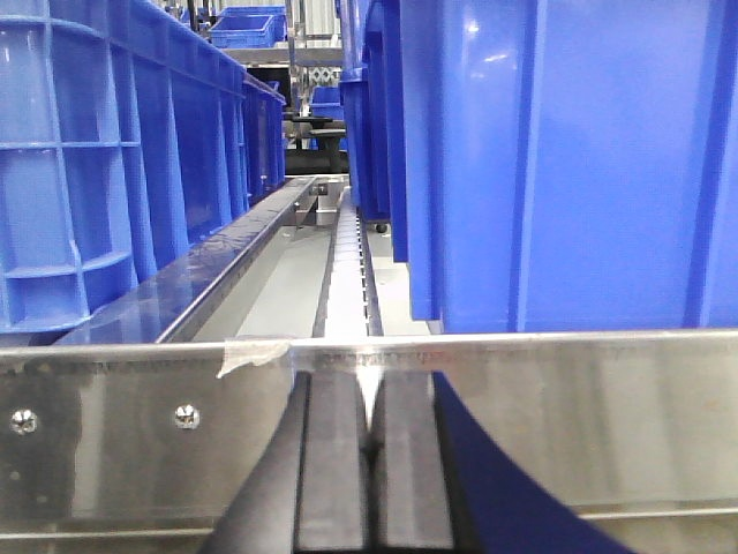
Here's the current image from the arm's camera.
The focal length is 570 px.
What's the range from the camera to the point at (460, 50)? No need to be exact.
about 207 mm
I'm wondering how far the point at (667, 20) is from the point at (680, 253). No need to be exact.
about 87 mm
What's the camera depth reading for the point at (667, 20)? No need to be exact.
about 205 mm
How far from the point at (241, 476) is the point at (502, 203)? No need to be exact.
about 144 mm
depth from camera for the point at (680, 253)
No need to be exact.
about 228 mm
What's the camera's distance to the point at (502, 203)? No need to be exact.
about 223 mm
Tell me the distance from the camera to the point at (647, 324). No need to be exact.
about 232 mm
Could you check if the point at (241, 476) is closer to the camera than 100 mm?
no
